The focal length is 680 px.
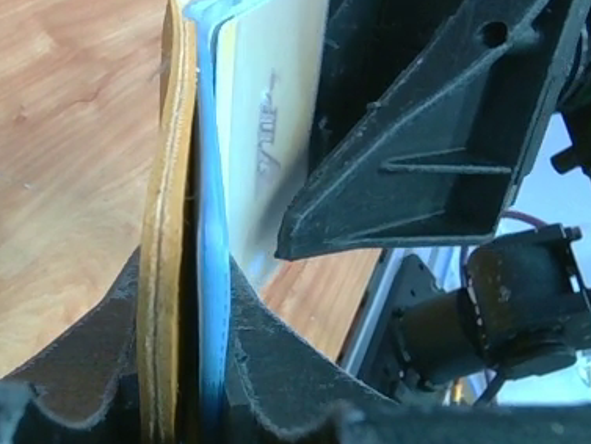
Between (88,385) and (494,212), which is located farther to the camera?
(494,212)

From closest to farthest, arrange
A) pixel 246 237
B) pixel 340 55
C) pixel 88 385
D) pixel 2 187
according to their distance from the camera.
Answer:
pixel 88 385
pixel 246 237
pixel 340 55
pixel 2 187

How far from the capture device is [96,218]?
38.2 cm

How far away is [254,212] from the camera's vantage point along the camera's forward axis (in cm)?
16.9

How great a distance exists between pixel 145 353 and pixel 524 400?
1.927 feet

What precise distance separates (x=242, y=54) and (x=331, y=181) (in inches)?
1.99

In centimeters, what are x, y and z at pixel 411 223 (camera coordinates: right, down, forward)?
(3.3, 0.0, 21.0)

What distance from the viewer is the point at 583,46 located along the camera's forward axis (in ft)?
0.857

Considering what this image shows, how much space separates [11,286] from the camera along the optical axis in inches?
12.66

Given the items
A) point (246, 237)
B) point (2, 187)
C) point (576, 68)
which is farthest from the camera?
point (2, 187)

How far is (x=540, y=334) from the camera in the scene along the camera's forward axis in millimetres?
474

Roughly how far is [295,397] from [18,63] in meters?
0.369

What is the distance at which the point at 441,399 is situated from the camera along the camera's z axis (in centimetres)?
55.7

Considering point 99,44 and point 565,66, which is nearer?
point 565,66

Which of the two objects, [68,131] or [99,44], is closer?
[68,131]

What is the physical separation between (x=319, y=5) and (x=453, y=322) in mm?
392

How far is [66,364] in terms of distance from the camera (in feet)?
0.266

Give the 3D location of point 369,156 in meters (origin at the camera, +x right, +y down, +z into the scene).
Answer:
(0.018, -0.017, 0.179)

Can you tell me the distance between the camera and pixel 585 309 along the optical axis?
456 millimetres

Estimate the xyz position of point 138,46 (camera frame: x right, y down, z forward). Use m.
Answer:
(-0.115, -0.129, 0.479)

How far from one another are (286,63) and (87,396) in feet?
0.350

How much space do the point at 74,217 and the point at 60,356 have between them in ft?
0.991

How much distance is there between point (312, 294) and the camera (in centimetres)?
50.9
